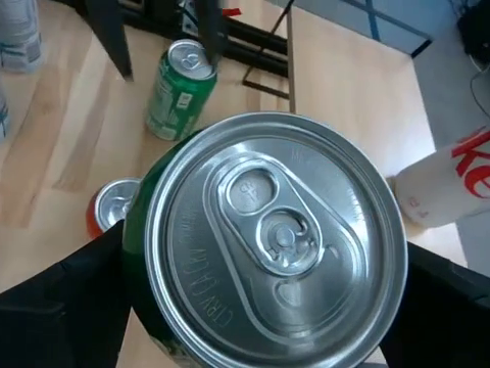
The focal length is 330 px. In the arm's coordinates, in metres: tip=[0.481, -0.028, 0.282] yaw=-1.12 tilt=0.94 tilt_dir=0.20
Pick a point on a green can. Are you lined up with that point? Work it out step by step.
Green can: pixel (187, 76)
Going straight down, the gripper lands at: (253, 237)
Gap right in the picture ≈ -0.001 m
Gap up in the picture ≈ 0.224 m
Picture right, in the arm's axes = (cos(yaw), sin(yaw)) = (cos(-1.12), sin(-1.12)) = (0.436, -0.900)
Picture up, in the arm's axes = (-sin(yaw), cos(yaw)) = (0.900, 0.436)
Move = gap right × picture right + gap up × picture up = -0.001 × (0.436, -0.900) + 0.224 × (0.900, 0.436) = (0.201, 0.099) m
Goal = tip + move = (0.481, -0.028) + (0.201, 0.099) = (0.682, 0.071) m
Distance to move = √(0.201² + 0.099²) = 0.224 m
Lined up (within 0.02 m)? 0.224 ≥ 0.02, so no
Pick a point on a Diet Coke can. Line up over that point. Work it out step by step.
Diet Coke can: pixel (486, 172)
Going straight down, the gripper lands at: (253, 237)
Gap right in the picture ≈ 0.219 m
Gap up in the picture ≈ 0.097 m
Picture right, in the arm's axes = (cos(yaw), sin(yaw)) = (cos(-1.12), sin(-1.12)) = (0.436, -0.900)
Picture up, in the arm's axes = (-sin(yaw), cos(yaw)) = (0.900, 0.436)
Move = gap right × picture right + gap up × picture up = 0.219 × (0.436, -0.900) + 0.097 × (0.900, 0.436) = (0.183, -0.155) m
Goal = tip + move = (0.481, -0.028) + (0.183, -0.155) = (0.664, -0.183) m
Distance to move = √(0.183² + (-0.155)²) = 0.240 m
Already lined up (within 0.02 m)? 0.240 ≥ 0.02, so no
